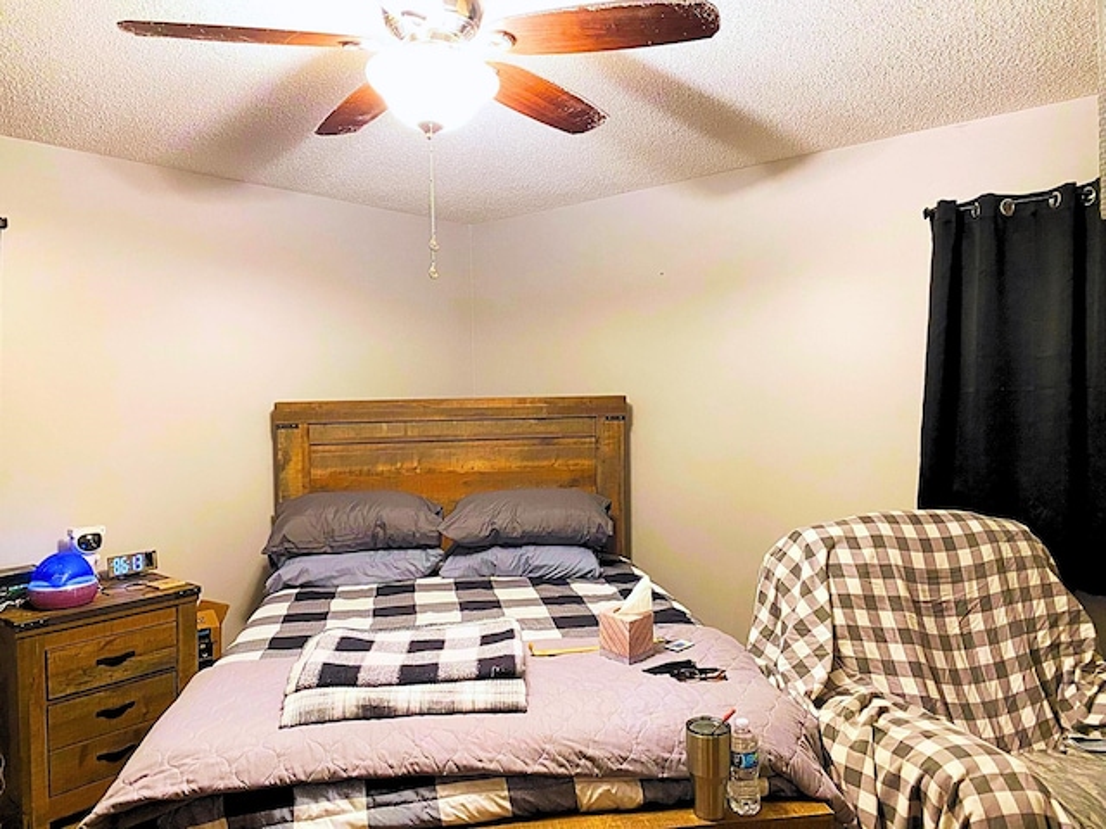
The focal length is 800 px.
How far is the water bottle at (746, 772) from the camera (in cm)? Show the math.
Endpoints: (745, 717), (744, 816)
Physical size ~ 20.9 cm
Size in pixels = sqrt((745 - 744)**2 + (816 - 717)**2) = 99 px
Depth = focal length * physical size / size in pixels = 800 * 20.9 / 99 = 168.9 cm
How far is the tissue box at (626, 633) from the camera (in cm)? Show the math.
Endpoints: (598, 636), (654, 636)
Physical size ~ 14.9 cm
Size in pixels = 654 - 598 = 56 px
Depth = focal length * physical size / size in pixels = 800 * 14.9 / 56 = 212.9 cm
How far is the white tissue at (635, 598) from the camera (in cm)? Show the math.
Endpoints: (648, 577), (619, 613)
Physical size ~ 12.8 cm
Size in pixels = sqrt((648 - 619)**2 + (613 - 577)**2) = 46 px
Depth = focal length * physical size / size in pixels = 800 * 12.8 / 46 = 222.6 cm
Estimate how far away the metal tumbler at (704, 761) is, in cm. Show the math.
Endpoints: (707, 715), (707, 821)
Physical size ~ 21.9 cm
Size in pixels = 821 - 715 = 106 px
Depth = focal length * physical size / size in pixels = 800 * 21.9 / 106 = 165.3 cm
